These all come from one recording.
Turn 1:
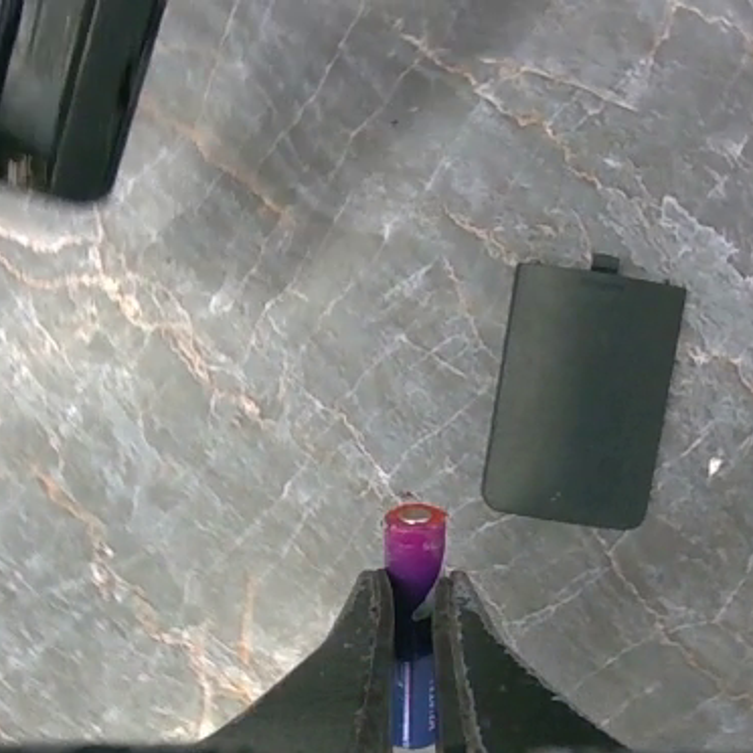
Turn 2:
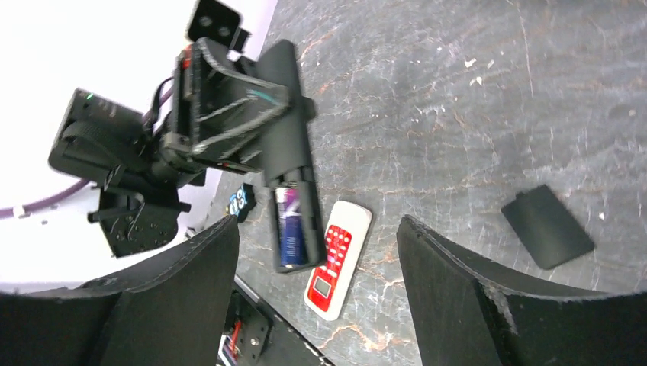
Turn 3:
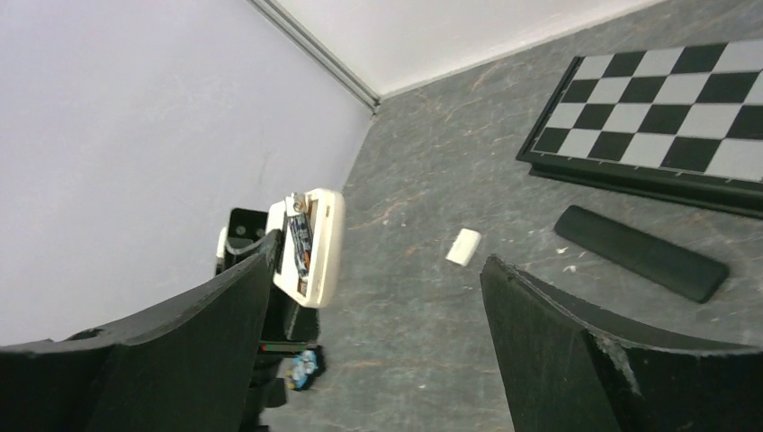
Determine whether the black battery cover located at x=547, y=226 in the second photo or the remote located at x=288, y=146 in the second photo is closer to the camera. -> the remote
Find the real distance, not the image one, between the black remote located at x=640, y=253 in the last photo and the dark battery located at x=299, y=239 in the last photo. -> roughly 33.0cm
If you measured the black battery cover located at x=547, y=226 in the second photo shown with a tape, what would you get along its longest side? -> roughly 5.9cm
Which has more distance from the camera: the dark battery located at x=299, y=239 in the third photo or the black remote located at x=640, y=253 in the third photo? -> the black remote
